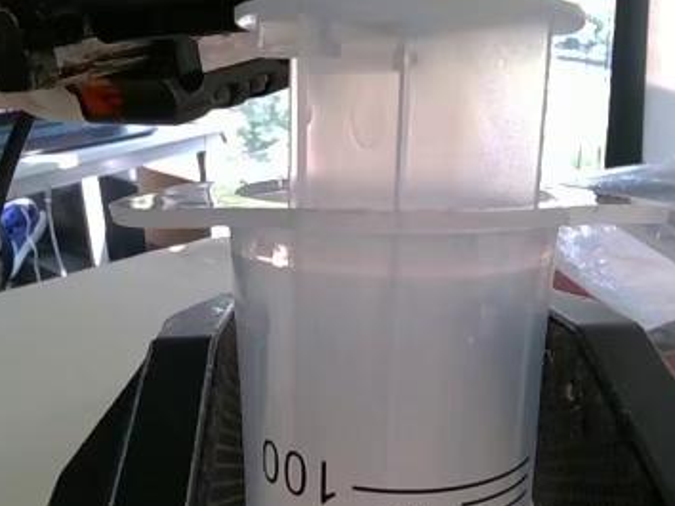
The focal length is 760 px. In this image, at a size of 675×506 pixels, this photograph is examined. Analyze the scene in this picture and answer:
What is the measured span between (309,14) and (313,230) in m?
0.02

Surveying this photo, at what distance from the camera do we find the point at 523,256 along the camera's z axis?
77 millimetres

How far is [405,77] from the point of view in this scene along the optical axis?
0.07 metres

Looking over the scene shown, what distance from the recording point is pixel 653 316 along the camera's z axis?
0.41m

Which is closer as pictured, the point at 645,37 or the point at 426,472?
the point at 426,472

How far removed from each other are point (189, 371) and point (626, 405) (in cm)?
4.2

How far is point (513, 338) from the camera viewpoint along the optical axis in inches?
3.11

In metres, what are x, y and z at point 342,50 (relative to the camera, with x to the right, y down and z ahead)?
(0.000, -0.020, 0.074)

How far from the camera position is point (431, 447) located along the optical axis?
0.08 meters

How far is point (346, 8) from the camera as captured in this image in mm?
72

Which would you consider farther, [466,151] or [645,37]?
[645,37]

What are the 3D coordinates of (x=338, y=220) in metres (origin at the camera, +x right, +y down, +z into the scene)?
(0.000, -0.003, 0.075)

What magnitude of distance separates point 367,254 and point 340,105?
1.5 cm

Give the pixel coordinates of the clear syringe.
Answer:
(382, 463)

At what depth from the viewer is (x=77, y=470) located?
6.4 cm

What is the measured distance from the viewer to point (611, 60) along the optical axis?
101.9 centimetres
